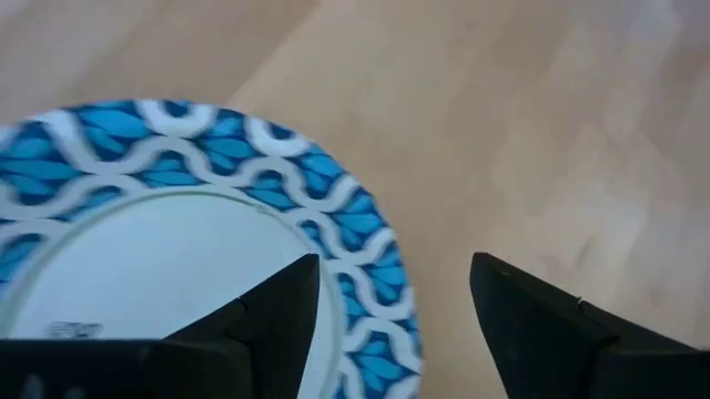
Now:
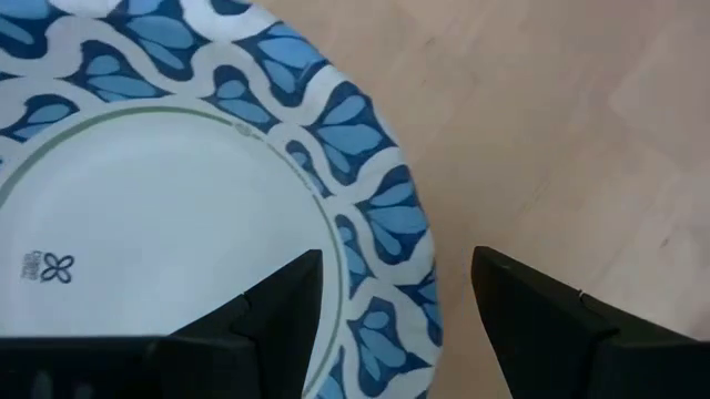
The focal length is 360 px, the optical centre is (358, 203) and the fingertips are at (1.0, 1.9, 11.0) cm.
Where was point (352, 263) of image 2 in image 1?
[350, 308]
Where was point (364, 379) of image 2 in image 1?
[369, 392]
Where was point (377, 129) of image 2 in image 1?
[377, 215]
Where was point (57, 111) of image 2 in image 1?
[106, 197]
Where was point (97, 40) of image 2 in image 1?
[172, 150]
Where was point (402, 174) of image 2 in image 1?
[393, 245]
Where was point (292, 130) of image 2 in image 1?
[310, 213]
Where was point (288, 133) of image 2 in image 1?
[306, 215]
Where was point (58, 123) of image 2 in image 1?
[102, 205]
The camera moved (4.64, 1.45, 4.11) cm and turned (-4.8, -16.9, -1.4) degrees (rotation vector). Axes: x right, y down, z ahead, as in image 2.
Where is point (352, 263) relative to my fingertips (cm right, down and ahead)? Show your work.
In image 1: (350, 308)
Lens distortion: small
Corrected for the turn = (350, 308) rotated by (4.8, 16.9, 1.4) degrees = (455, 280)
Shift in x = 455 - 352 = 103 px
Pixels from centre = 455 - 358 = 97 px
Depth = (focal length * move right - pixels from centre * move ahead) / shift = (360 * 4.64 - 97 * 4.11) / 103 = (1670.4 - 398.67) / 103 = 1271.73 / 103 = 12.3 cm
Right of the camera = (x - centre x) * depth / focal length = (352 - 358) * 12.3 / 360 = -0.2 cm
Down from the camera = (y - centre y) * depth / focal length = (263 - 203) * 12.3 / 360 = 2.0 cm
Offset = (right, down, depth) - fingertips = (-0.2, 2.0, 12.3) - (1.0, 1.9, 11.0) = (-1.2, 0.1, 1.3) cm
Between the fingers? maybe
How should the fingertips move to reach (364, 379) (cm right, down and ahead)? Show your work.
In image 1: (369, 392)
Lens distortion: small
Corrected for the turn = (369, 392) rotated by (4.8, 16.9, 1.4) degrees = (472, 365)
Shift in x = 472 - 364 = 108 px
Pixels from centre = 472 - 358 = 114 px
Depth = (focal length * move right - pixels from centre * move ahead) / shift = (360 * 4.64 - 114 * 4.11) / 108 = (1670.4 - 468.54) / 108 = 1201.86 / 108 = 11.1 cm
Right of the camera = (x - centre x) * depth / focal length = (364 - 358) * 11.1 / 360 = 0.2 cm
Down from the camera = (y - centre y) * depth / focal length = (379 - 203) * 11.1 / 360 = 5.4 cm
Offset = (right, down, depth) - fingertips = (0.2, 5.4, 11.1) - (1.0, 1.9, 11.0) = (-0.8, 3.5, 0.1) cm
Between the fingers? no
